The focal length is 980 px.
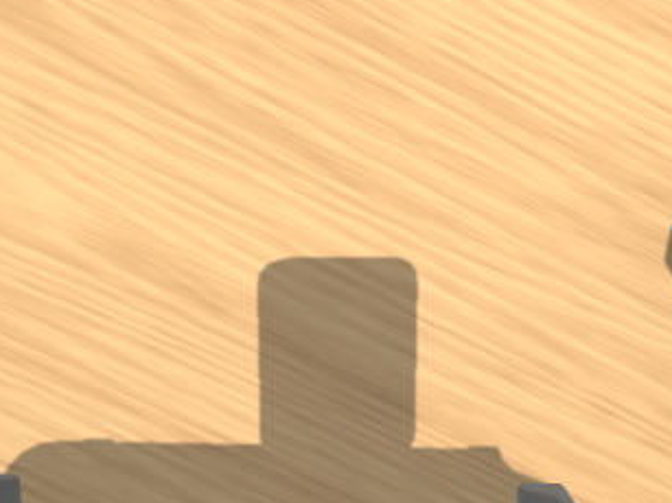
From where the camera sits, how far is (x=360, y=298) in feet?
0.786

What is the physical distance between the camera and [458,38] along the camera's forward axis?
0.225 m

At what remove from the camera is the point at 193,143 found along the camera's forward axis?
237 millimetres

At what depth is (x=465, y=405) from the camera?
242 mm

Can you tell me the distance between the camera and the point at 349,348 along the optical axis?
0.242 m

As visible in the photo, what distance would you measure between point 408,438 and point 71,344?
87mm

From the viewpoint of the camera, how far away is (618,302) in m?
0.233

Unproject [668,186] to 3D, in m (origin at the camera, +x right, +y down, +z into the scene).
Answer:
(0.078, -0.015, 0.227)

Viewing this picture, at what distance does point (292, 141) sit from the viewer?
234 mm

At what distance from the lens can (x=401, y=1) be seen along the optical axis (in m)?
0.225

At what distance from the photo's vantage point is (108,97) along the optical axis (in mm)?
237

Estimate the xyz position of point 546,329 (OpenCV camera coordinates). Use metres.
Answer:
(0.051, 0.019, 0.236)

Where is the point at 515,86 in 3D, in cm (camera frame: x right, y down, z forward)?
(4.1, -3.8, 22.6)
